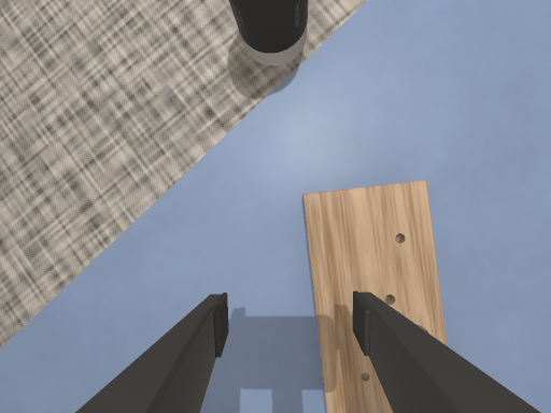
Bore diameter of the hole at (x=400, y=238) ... 6 millimeters
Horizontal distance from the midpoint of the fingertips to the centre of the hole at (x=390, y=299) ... 60 millimeters
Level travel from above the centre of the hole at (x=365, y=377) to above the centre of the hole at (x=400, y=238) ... 87 millimeters
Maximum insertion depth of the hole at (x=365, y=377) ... 4 millimeters
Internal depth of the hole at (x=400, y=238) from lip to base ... 8 millimeters
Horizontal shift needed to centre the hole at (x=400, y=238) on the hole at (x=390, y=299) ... 38 millimeters
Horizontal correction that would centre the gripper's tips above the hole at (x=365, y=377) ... 73 millimeters
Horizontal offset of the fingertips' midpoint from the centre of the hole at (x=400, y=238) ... 70 millimeters
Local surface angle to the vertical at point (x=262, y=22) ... 0°
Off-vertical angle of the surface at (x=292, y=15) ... 0°
